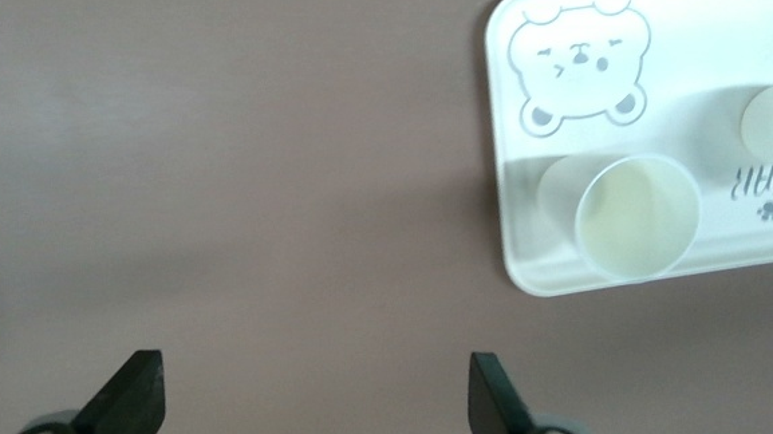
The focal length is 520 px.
> With a reach of 30 cm from the fingertips, would the gripper be able to touch the tray at pixel (675, 40) without moving the arm?
[A] No [B] Yes
A
> Given the location of the tray at pixel (675, 40), what camera-frame translation (left/right, up/down, forward/back) would bring the white cup at pixel (628, 210) to it?
[A] right: 3.7 cm, down: 12.1 cm and forward: 0.5 cm [B] left: 3.7 cm, up: 12.1 cm and forward: 0.5 cm [C] right: 3.7 cm, up: 12.1 cm and forward: 0.5 cm [D] left: 3.7 cm, down: 12.1 cm and forward: 0.5 cm
C
